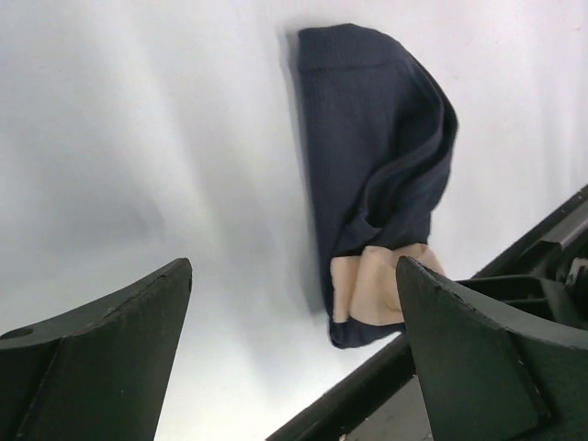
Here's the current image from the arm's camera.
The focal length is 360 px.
[request] For this image, determine the depth of the point at 349,51.
Options: 1689 mm | 188 mm | 391 mm | 813 mm
[reply] 188 mm
[request] Is the point at 28,28 nearer to the camera than the point at 494,283, or the other way round?
Options: the point at 494,283 | the point at 28,28
[reply] the point at 28,28
[request] Which is the more faraway one, the navy blue underwear at pixel 378,156 or the point at 448,395?
Options: the navy blue underwear at pixel 378,156 | the point at 448,395
[reply] the navy blue underwear at pixel 378,156
[request] How long would a straight line from the navy blue underwear at pixel 378,156 to the point at 349,51 be?
Options: 59 mm | 126 mm
[reply] 59 mm
